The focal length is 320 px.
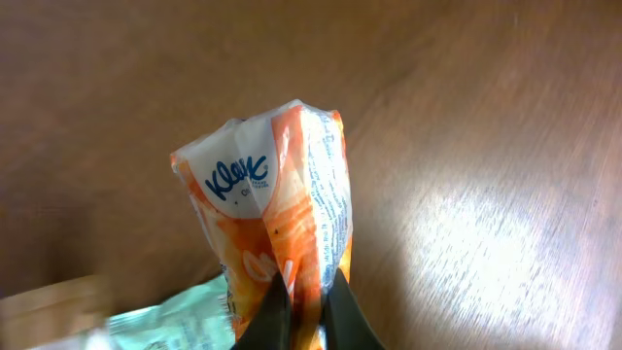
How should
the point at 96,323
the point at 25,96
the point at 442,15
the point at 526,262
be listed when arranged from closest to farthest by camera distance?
the point at 96,323
the point at 25,96
the point at 526,262
the point at 442,15

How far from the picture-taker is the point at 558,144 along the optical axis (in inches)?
12.70

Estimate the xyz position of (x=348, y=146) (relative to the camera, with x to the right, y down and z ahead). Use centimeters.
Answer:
(3.1, -2.5, 26.9)

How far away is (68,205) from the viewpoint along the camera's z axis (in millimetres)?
211

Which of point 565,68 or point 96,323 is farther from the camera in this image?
point 565,68

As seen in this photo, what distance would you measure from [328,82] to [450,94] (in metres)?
0.124

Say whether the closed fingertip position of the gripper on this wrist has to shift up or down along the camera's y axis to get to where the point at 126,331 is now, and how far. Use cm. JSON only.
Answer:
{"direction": "down", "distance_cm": 5.4}

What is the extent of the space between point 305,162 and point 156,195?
0.183 metres

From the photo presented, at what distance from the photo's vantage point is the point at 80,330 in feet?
0.634

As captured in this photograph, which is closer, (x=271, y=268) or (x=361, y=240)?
(x=271, y=268)

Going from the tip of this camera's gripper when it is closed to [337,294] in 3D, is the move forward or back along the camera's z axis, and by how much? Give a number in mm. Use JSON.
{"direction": "back", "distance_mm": 17}

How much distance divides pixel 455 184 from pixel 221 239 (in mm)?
247

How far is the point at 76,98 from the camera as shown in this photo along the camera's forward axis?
0.232 metres

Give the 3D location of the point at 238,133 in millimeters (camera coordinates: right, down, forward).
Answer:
(-19, -11, 81)

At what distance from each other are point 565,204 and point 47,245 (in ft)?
1.407

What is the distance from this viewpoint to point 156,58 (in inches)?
10.04

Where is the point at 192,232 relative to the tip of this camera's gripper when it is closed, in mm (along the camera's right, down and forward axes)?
(-84, 7, 129)

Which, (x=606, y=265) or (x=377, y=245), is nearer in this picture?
(x=377, y=245)

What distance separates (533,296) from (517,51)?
25.9 cm

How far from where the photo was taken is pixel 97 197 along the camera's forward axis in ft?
0.711

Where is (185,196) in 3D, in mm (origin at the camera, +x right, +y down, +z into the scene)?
(-92, 15, 230)

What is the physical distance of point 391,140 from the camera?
0.922 ft

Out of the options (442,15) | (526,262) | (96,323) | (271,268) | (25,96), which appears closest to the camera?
(271,268)

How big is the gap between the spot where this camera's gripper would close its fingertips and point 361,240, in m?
0.160

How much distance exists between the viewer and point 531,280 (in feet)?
0.888

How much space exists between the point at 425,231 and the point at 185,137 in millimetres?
207

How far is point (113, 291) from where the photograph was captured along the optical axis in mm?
203
